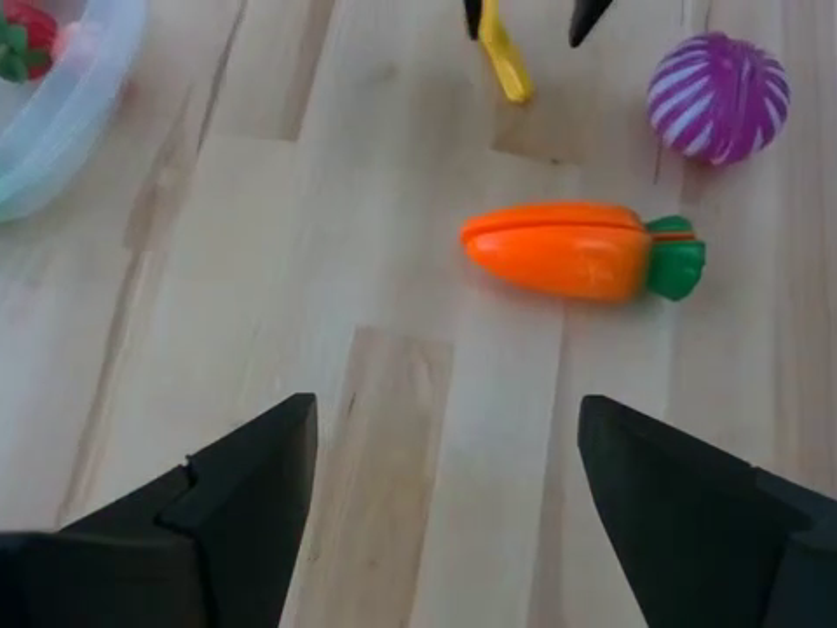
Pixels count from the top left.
**Question:** In pixel coordinates where y counts downward from the top row, which of the orange toy carrot at [578, 250] or the pink ball at [717, 103] has the smaller y value?
**Answer:** The pink ball.

**Question:** In which direction, leftward or rightward from the camera, would a sideways sweep of the orange toy carrot at [578, 250] bring it into contact with the pink ball at [717, 103]?
**Answer:** Rightward.

**Question:** Suppose the image is mirrored top-to-bottom; is the orange toy carrot at [578, 250] then positioned higher in it than the pink ball at [717, 103]?
**Answer:** Yes.

**Question:** Imagine looking back at the camera from the far side of the scene. Would the pink ball at [717, 103] be on your left or right compared to the tupperware at [39, 119]?
**Answer:** Left.

**Question:** If the image were mirrored left to right before planning, on which side, right or left, would the orange toy carrot at [578, 250] appear?
**Answer:** Left.

